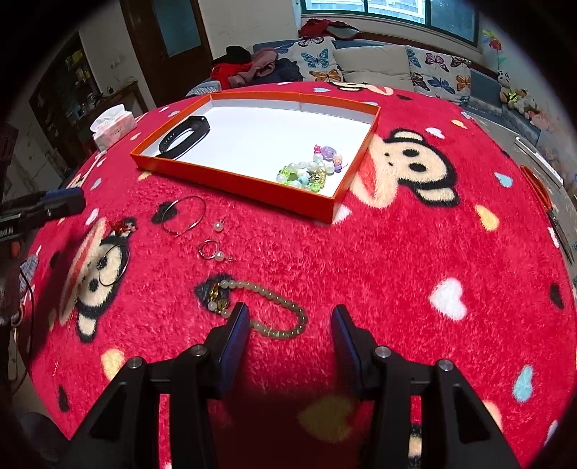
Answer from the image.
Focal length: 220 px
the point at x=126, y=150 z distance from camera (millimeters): 329
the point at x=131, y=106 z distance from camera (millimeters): 1715
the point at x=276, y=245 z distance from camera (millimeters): 165
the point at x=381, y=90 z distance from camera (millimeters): 330
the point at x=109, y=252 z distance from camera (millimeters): 180
